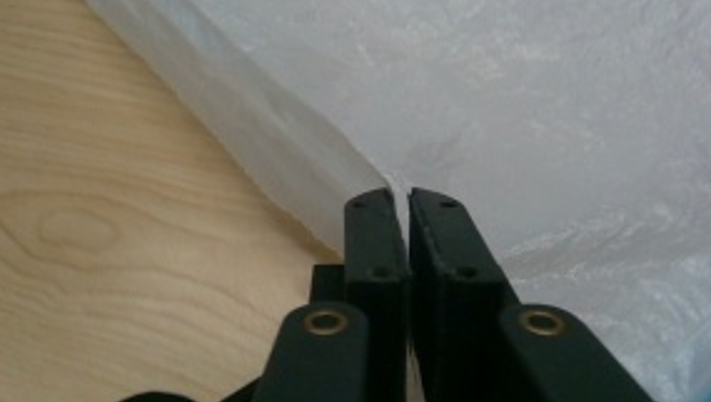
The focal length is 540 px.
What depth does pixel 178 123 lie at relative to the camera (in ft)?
0.56

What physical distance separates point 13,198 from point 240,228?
0.228 feet

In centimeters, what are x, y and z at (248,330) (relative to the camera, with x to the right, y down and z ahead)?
(-2.5, 3.1, 12.7)

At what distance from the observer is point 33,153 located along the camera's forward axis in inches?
6.54

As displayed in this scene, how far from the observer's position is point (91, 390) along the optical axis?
0.399ft

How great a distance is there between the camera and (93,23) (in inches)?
8.01

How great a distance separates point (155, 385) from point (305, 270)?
43mm

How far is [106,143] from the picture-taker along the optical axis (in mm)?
166

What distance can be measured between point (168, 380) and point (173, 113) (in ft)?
0.28

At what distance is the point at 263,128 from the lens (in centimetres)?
15.1

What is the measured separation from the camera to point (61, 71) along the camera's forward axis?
0.620ft

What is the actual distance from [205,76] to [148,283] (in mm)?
67

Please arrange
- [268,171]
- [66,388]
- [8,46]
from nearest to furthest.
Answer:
[66,388]
[268,171]
[8,46]

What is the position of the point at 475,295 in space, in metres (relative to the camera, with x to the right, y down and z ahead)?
(0.017, 0.013, 0.076)

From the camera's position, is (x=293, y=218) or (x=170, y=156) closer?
(x=293, y=218)

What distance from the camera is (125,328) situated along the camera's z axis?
0.13 m

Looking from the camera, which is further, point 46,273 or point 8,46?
point 8,46

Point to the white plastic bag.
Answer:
[577, 68]
